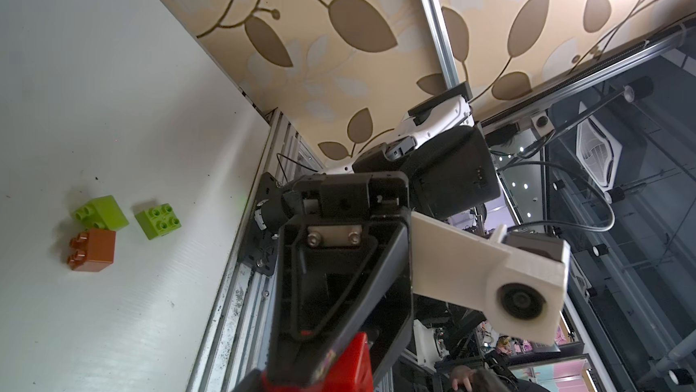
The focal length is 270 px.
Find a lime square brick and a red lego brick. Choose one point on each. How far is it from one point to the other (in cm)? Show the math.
Lime square brick: at (100, 213), depth ≈ 26.5 cm
Red lego brick: at (92, 244), depth ≈ 25.3 cm
Difference in the image plane ≈ 2.7 cm
Depth difference = 26.5 - 25.3 = 1.2 cm
Total distance = sqrt(difference in the image plane^2 + depth difference^2) = sqrt(2.7^2 + 1.2^2) = 3.0 cm
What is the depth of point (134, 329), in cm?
28.6
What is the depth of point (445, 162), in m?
0.213
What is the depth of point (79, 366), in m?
0.243
